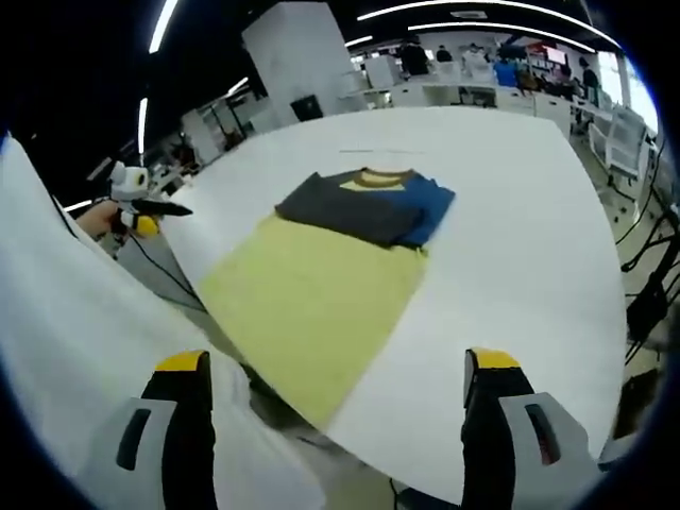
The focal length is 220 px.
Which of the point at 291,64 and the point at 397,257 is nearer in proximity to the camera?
the point at 397,257

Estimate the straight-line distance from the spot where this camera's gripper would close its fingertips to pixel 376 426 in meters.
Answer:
0.11

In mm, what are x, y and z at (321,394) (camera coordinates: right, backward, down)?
(-15, -197, 141)

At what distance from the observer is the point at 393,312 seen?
0.24m

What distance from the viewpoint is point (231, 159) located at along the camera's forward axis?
4.572 feet

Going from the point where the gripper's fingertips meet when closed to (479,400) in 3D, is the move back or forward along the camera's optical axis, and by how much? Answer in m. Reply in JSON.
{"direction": "back", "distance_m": 0.067}

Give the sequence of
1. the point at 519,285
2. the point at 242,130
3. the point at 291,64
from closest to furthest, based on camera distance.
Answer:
1. the point at 519,285
2. the point at 291,64
3. the point at 242,130

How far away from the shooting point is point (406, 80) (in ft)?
6.83

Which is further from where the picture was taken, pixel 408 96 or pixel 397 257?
pixel 408 96

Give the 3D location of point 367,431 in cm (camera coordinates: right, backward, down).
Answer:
(2.8, -15.7, 16.1)

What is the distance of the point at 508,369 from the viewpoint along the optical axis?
0.222ft

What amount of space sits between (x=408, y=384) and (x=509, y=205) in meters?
0.32

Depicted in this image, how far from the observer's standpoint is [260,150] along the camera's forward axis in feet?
3.91

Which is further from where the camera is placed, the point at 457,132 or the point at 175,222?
the point at 175,222

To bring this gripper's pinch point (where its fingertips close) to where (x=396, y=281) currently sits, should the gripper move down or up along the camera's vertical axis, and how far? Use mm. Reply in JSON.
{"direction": "up", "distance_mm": 24}

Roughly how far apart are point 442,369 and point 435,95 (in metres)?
2.89

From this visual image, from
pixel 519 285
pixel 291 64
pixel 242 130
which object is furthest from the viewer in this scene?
pixel 242 130

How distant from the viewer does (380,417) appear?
165 millimetres

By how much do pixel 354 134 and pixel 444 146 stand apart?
1.303 feet

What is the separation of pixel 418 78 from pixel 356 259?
122.97 inches

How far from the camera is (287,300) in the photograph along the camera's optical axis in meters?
0.30

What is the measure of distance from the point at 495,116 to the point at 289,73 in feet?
9.93

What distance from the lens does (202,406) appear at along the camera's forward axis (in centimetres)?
6.7

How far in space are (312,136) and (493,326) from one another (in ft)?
3.42

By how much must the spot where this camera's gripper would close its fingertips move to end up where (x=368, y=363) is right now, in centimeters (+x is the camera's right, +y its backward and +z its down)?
(2.1, -8.0, 5.4)

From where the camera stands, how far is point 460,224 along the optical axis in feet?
0.97

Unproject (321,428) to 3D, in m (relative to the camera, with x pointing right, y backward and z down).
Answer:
(-0.015, -0.170, 0.167)
